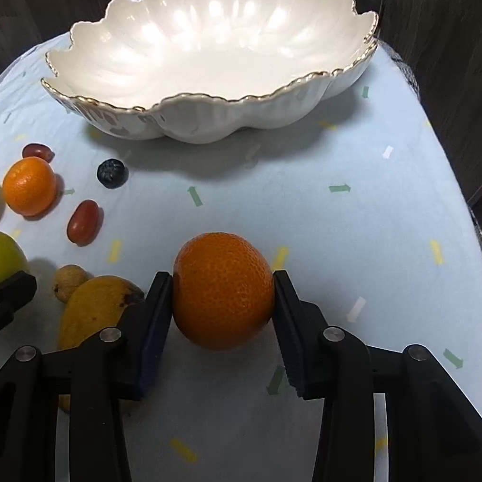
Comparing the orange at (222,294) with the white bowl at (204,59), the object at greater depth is the white bowl.
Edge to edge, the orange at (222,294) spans 3.6 centimeters.
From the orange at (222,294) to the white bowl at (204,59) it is 24.6 centimeters.
